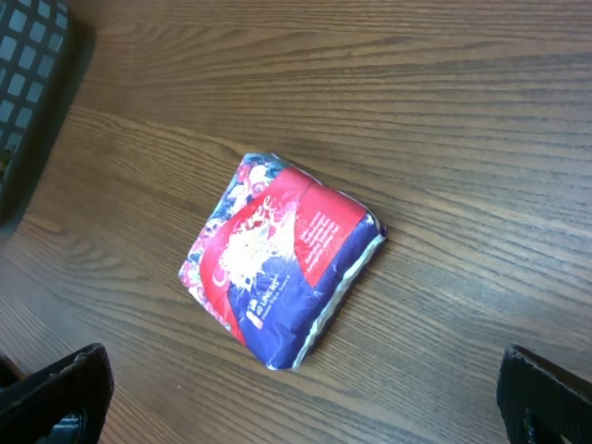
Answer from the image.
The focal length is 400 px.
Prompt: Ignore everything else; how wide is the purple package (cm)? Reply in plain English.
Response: It measures about 12.2cm.

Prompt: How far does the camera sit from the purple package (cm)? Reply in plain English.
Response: About 28.4cm.

